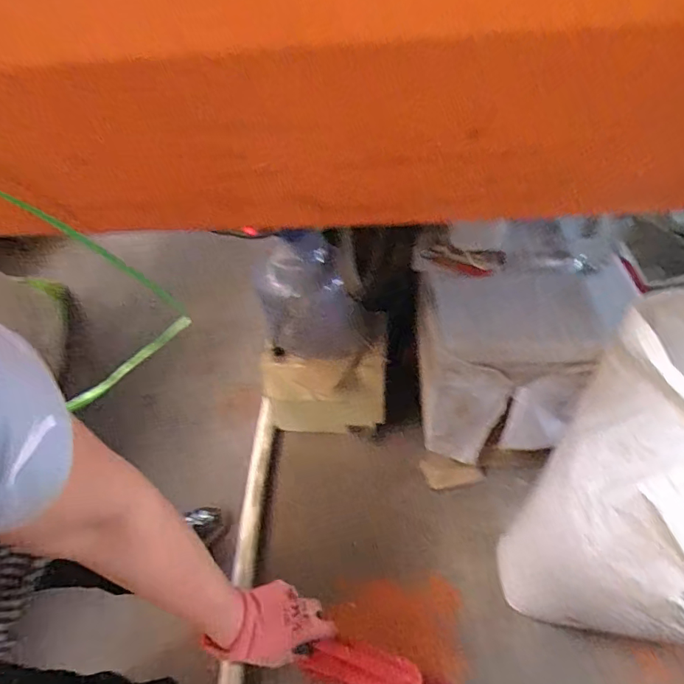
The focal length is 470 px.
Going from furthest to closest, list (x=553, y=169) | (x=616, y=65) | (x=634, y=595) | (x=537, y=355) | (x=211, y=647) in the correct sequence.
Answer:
(x=537, y=355) > (x=634, y=595) > (x=211, y=647) > (x=553, y=169) > (x=616, y=65)

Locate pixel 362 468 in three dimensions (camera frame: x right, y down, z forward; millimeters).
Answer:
(53, 330, 1222)

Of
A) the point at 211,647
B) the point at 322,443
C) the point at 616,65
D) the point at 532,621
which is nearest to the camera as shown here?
the point at 616,65

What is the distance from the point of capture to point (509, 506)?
3.574 ft

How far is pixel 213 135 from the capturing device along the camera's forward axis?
13.71 inches

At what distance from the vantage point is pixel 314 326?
3.389 ft

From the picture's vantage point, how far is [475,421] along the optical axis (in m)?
1.01

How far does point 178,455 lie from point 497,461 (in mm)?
855

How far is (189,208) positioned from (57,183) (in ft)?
0.38

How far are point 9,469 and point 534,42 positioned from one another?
0.37 m

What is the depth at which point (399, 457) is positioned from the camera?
3.977 feet

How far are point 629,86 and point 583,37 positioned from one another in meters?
0.07

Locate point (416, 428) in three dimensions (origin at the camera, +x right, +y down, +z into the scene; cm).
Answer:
(19.3, 22.3, 120.4)

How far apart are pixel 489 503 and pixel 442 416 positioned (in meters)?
0.26

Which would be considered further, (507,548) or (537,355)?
(507,548)

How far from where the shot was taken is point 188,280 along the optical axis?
1374 millimetres

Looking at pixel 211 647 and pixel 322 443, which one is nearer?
pixel 211 647

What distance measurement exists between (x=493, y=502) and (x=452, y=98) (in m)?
1.01

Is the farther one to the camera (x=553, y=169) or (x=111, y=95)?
(x=553, y=169)

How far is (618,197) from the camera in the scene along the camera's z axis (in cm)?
41.0

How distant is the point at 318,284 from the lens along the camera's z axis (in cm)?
95.6

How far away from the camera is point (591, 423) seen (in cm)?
78.5

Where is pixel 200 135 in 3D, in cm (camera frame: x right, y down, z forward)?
(-10.6, -15.5, 35.3)
